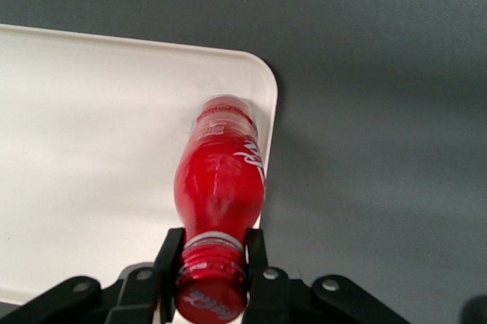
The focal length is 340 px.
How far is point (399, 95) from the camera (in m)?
0.29
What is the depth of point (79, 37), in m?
0.29
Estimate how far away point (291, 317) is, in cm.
8.8
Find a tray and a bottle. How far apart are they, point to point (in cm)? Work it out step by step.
Tray: pixel (67, 125), depth ≈ 30.7 cm
Bottle: pixel (219, 188), depth ≈ 14.7 cm
Offset across the image ≈ 14.6 cm
Depth offset = 30.7 - 14.7 = 16.0 cm
Distance = sqrt(offset across the image^2 + depth offset^2) = sqrt(14.6^2 + 16.0^2) = 21.7 cm
